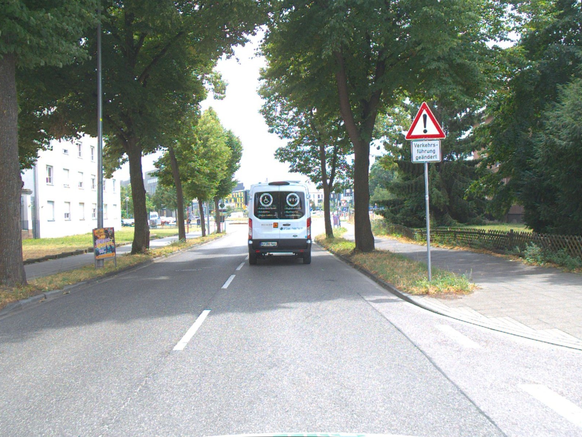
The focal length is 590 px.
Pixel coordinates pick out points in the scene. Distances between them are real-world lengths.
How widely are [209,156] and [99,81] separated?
82.3 ft

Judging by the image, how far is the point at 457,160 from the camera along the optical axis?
42512 mm

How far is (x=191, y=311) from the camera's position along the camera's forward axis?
9661mm

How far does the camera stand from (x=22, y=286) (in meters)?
11.7

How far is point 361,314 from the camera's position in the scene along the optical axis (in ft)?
30.2

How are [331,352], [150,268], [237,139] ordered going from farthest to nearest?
[237,139] → [150,268] → [331,352]

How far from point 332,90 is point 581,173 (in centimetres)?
870

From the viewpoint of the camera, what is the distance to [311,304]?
405 inches

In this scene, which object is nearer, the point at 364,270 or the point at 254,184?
the point at 364,270

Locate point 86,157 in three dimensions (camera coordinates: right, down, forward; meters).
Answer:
(-19.47, -5.48, 55.68)

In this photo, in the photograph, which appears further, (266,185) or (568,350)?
(266,185)

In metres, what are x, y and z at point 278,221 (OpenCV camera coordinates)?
(-0.38, 0.10, 17.63)

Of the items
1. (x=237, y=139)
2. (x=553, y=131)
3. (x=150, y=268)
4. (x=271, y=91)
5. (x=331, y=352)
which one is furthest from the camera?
(x=237, y=139)

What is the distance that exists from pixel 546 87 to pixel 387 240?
39.5 feet

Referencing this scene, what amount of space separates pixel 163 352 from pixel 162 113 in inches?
658

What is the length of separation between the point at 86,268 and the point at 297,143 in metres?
17.8

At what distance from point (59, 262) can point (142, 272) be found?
5.89 meters

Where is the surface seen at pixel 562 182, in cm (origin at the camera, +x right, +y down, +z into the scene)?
(679, -86, 1468)

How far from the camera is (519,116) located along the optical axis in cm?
2190

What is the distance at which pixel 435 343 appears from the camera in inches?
278

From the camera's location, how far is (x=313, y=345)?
7.00 meters

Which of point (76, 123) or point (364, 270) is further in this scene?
point (76, 123)

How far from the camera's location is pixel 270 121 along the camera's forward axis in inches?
1317
